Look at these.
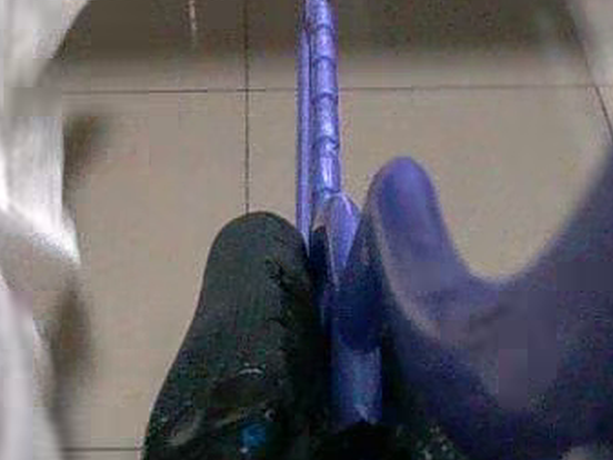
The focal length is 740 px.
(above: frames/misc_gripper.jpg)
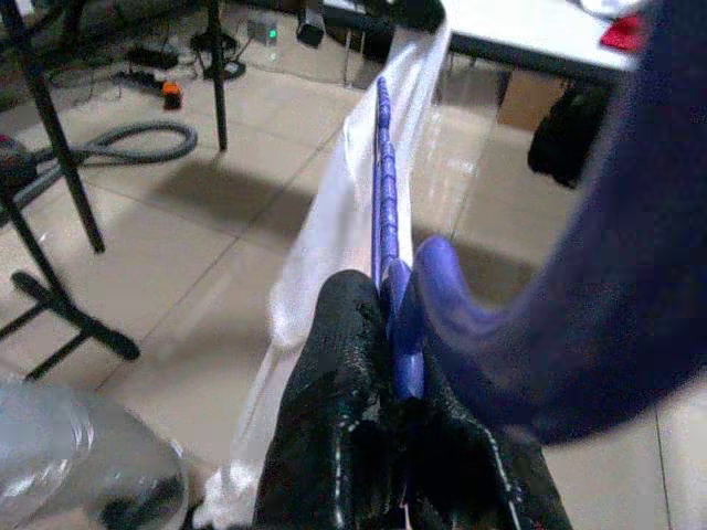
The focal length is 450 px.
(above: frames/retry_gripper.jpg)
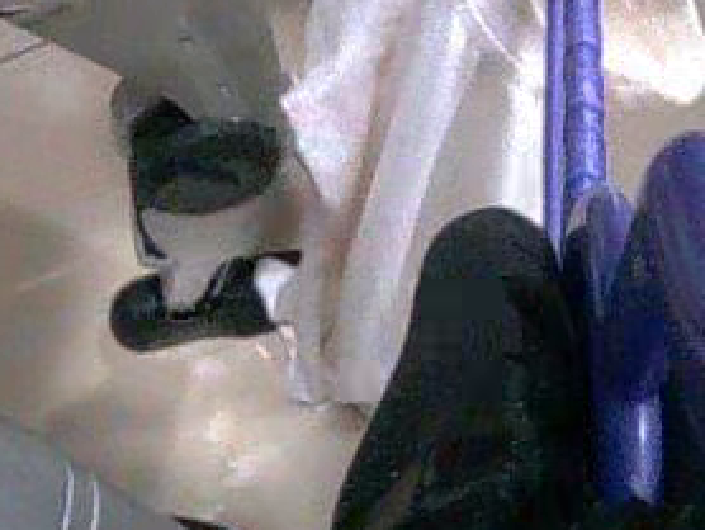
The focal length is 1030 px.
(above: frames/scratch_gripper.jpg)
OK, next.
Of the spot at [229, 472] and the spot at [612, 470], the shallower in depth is the spot at [612, 470].
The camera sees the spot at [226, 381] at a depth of 884 millimetres.
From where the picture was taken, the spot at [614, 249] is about 82 millimetres away.
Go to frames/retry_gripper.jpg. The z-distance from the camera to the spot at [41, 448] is 287 millimetres.
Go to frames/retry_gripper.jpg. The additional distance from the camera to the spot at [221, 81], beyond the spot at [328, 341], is 1262 millimetres.
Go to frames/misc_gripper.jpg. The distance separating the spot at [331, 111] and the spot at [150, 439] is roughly 78 millimetres.
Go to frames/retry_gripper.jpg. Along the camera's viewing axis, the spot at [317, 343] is 70 millimetres out.
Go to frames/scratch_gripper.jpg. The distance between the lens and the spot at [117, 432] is 865 millimetres.
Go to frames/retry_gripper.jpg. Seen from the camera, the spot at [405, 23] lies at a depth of 250 millimetres.
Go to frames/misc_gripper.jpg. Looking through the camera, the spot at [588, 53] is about 1199 millimetres away.
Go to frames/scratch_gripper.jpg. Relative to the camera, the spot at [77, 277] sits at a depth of 920 millimetres.
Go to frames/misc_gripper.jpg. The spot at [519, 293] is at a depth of 65 millimetres.
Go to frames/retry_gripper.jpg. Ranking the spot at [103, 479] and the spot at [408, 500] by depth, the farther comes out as the spot at [103, 479].
